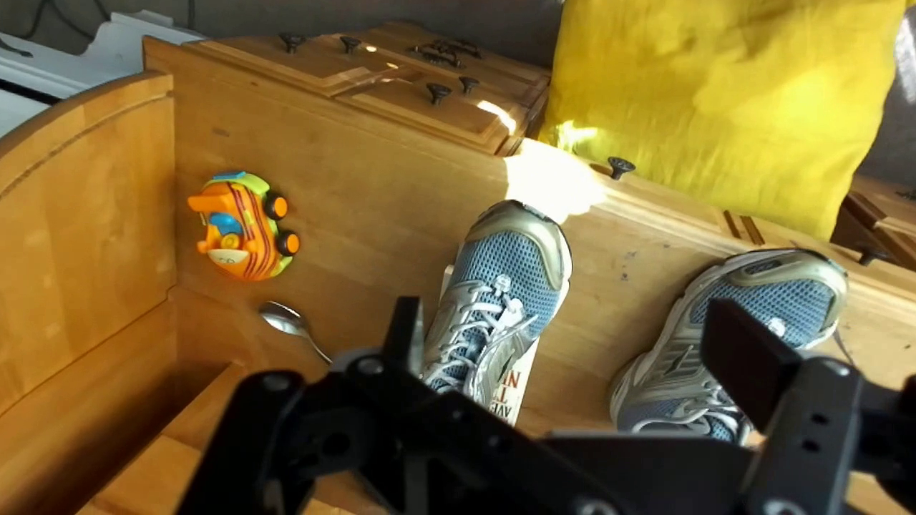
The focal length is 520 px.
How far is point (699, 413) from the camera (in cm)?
44.0
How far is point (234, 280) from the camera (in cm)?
64.7
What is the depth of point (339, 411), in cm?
11.1
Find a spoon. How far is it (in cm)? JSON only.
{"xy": [284, 317], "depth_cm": 63.2}
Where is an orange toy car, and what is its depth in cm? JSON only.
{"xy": [247, 229], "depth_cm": 54.6}
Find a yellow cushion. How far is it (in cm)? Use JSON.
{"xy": [715, 107], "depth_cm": 62.0}
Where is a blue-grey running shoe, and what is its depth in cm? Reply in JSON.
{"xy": [501, 286], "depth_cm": 43.6}
